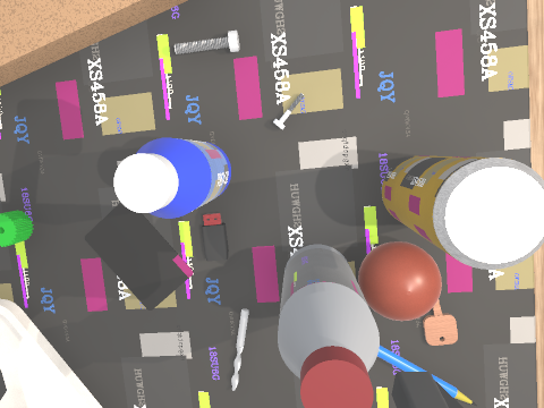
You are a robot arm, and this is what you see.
Along the viewing direction, how far away is point (139,287), in meters? Digits only. -> 0.357
Looking at this photo, would you say the ball at (400,281) is nearer to the camera than the can at (472,206)? -> no
Next, the distance between the bottle at (172,177) and point (202,153). Report lengths in meters. Digits only. -> 0.050
If I'm looking through this camera, how far away is the card at (138,255), in meters? Digits only. -> 0.354
In terms of depth, which comes first from the camera: the bolt at (288,112) or the bottle at (172,177)? -> bottle
